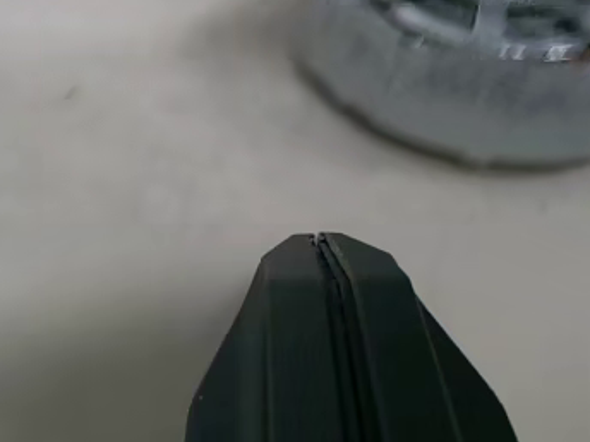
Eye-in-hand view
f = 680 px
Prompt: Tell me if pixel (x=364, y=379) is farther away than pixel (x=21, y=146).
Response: No

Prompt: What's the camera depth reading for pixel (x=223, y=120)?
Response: 6.0 inches

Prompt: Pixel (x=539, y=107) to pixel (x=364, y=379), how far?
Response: 3.7 inches

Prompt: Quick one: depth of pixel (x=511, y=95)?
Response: 5.4 inches

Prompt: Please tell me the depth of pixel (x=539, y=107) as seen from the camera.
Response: 5.5 inches

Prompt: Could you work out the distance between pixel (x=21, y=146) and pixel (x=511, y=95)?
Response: 4.0 inches

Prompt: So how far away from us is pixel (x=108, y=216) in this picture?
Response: 5.0 inches

